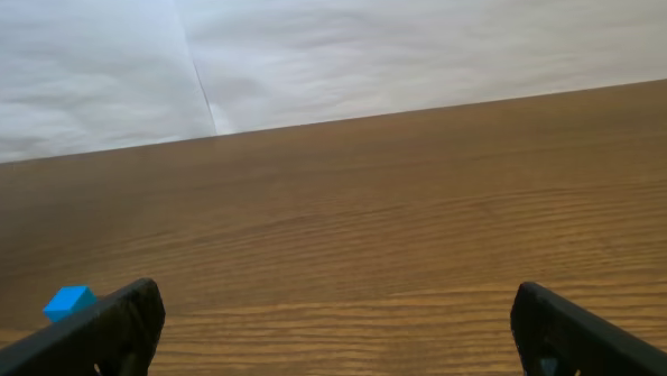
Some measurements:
The point at (422, 242) sits 35.7 cm from the camera.
Depth-wise, of the point at (545, 205) and the point at (501, 295), the nearer is the point at (501, 295).
Along the camera's viewing axis, the point at (246, 62) is 58.0 cm out.
Of the point at (43, 133) and the point at (68, 305), the one nearer the lens is the point at (68, 305).
The Euclidean distance from the point at (246, 62) to the point at (558, 223) measures 48.3 cm.
The camera sees the point at (558, 223) at a depth of 35.3 cm.
